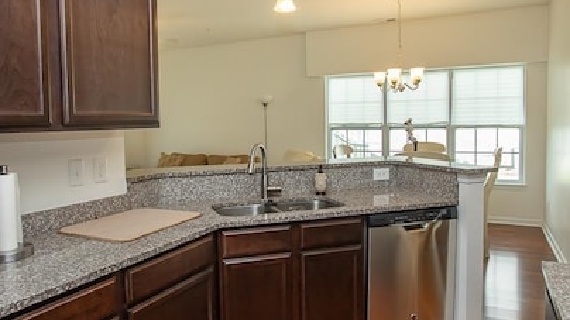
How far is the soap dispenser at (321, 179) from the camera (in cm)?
298.2
